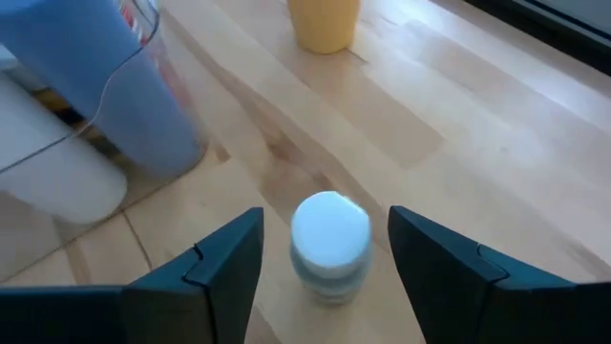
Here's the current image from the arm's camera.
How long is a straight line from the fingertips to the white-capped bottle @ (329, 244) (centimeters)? 1.2 cm.
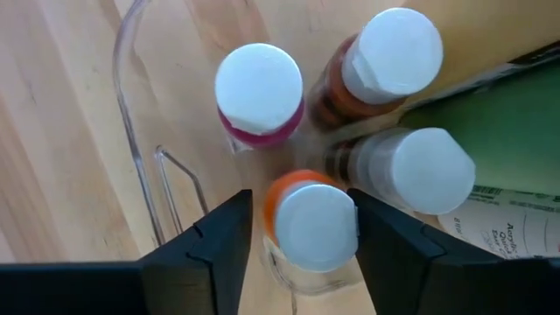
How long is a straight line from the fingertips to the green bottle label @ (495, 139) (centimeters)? 7.6 cm.
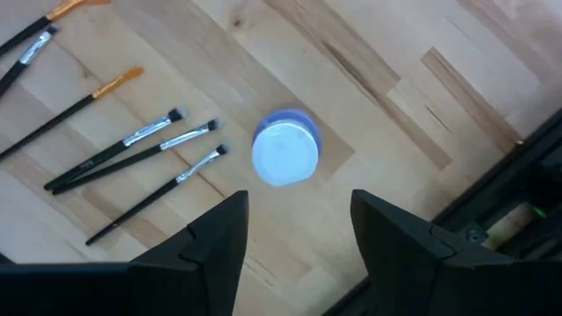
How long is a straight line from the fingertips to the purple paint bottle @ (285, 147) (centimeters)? 2.3 cm.
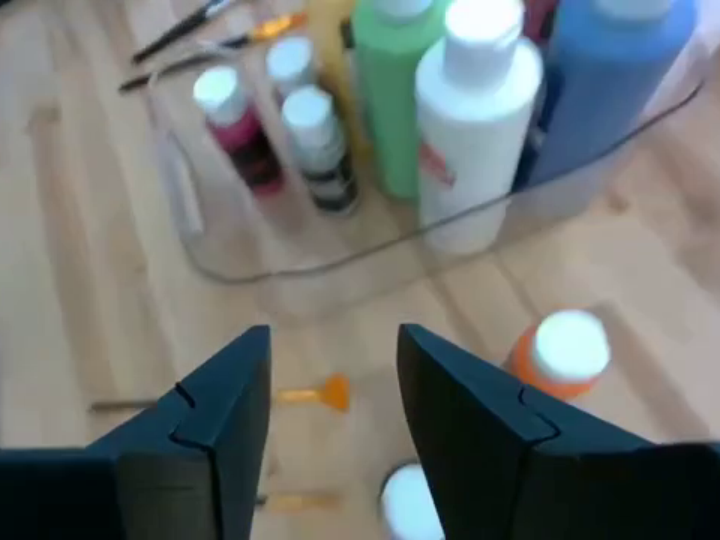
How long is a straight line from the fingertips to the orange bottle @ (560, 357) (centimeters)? 11.8 cm.
